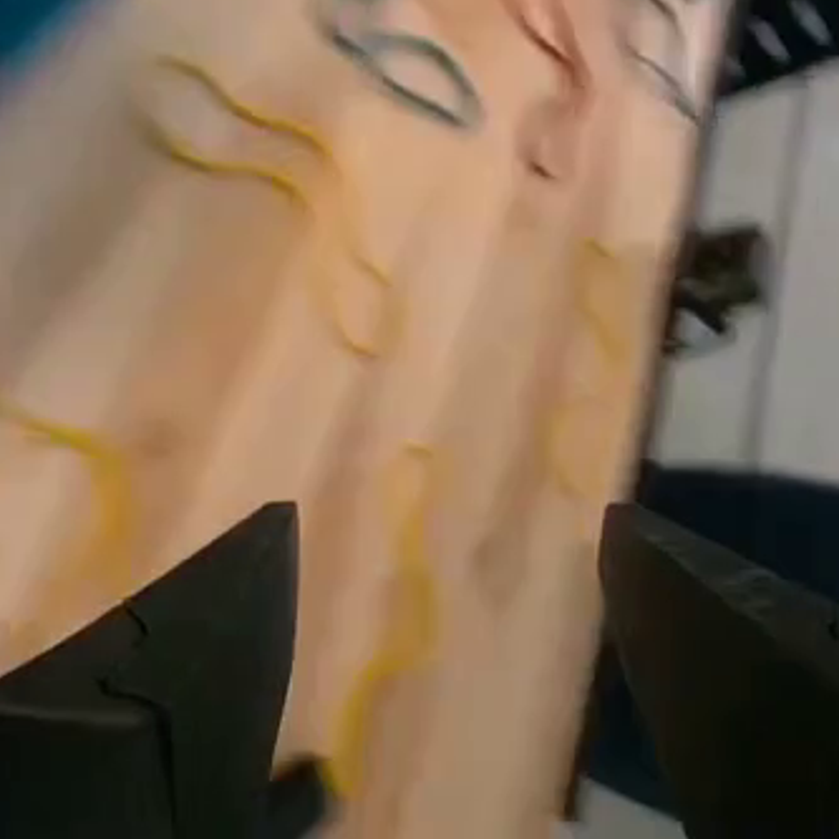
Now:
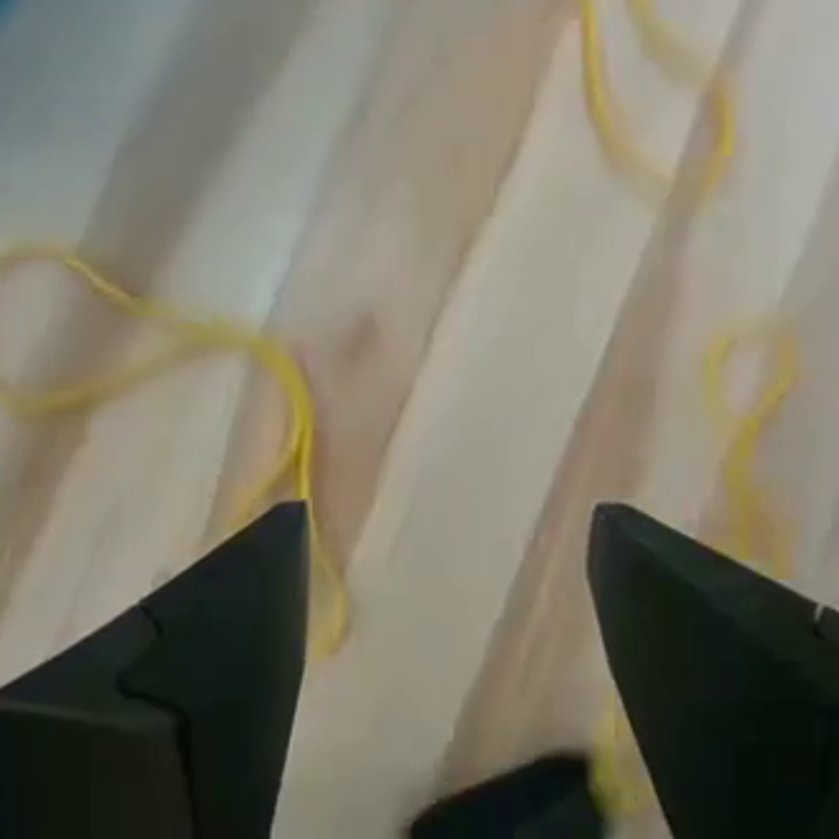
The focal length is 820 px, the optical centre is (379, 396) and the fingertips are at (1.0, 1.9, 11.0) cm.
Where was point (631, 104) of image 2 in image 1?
[341, 294]
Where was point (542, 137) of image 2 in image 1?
[285, 309]
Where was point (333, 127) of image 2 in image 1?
[150, 283]
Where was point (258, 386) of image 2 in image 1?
[82, 472]
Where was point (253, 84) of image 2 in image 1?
[98, 244]
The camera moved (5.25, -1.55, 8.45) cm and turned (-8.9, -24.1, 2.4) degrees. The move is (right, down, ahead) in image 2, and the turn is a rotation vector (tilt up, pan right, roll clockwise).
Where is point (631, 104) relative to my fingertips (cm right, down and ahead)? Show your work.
In image 1: (341, 294)
Lens distortion: small
Corrected for the turn = (341, 294) rotated by (8.9, 24.1, -2.4) degrees = (699, 141)
Parallax in x = 699 − 631 = 68 px
Pixels from centre = 699 − 379 = 320 px
Depth = (focal length × move right − pixels from centre × move ahead) ÷ parallax = (820 × 5.25 − 320 × 8.45) ÷ 68 = (4305 − 2704) ÷ 68 = 1601 ÷ 68 = 23.5 cm
Right of the camera = (x − centre x) × depth ÷ focal length = (631 − 379) × 23.5 ÷ 820 = 7.2 cm
Down from the camera = (y − centre y) × depth ÷ focal length = (104 − 396) × 23.5 ÷ 820 = -8.4 cm
From the fingertips = (right, down, depth) − fingertips = (7.2, -8.4, 23.5) − (1.0, 1.9, 11.0) = (6.2, -10.3, 12.5) cm
Is that point where the fingertips would close? no
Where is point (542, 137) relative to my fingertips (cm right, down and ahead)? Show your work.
In image 1: (285, 309)
Lens distortion: small
Corrected for the turn = (285, 309) rotated by (8.9, 24.1, -2.4) degrees = (635, 165)
Parallax in x = 635 − 542 = 93 px
Pixels from centre = 635 − 379 = 256 px
Depth = (focal length × move right − pixels from centre × move ahead) ÷ parallax = (820 × 5.25 − 256 × 8.45) ÷ 93 = (4305 − 2163.2) ÷ 93 = 2141.8 ÷ 93 = 23.0 cm
Right of the camera = (x − centre x) × depth ÷ focal length = (542 − 379) × 23.0 ÷ 820 = 4.6 cm
Down from the camera = (y − centre y) × depth ÷ focal length = (137 − 396) × 23.0 ÷ 820 = -7.3 cm
From the fingertips = (right, down, depth) − fingertips = (4.6, -7.3, 23.0) − (1.0, 1.9, 11.0) = (3.6, -9.2, 12.0) cm
Is that point where the fingertips would close? no
